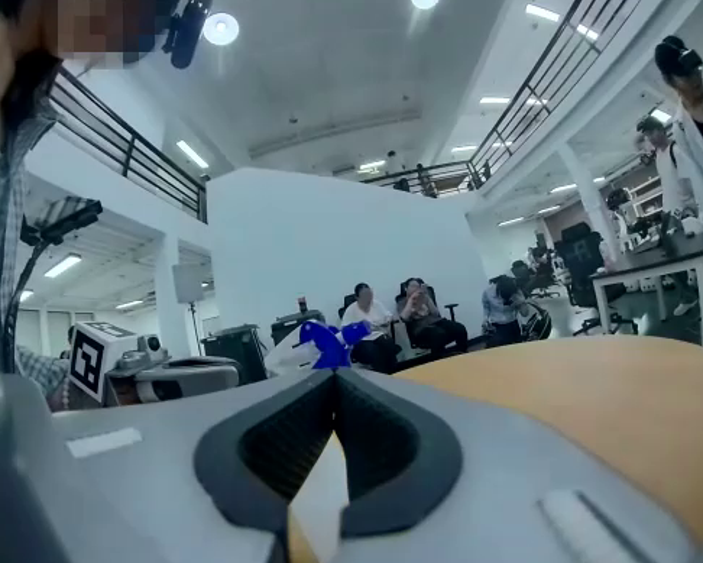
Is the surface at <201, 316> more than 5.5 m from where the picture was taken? no
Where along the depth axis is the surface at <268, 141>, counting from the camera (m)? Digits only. 4.3
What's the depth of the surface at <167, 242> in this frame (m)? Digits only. 1.8
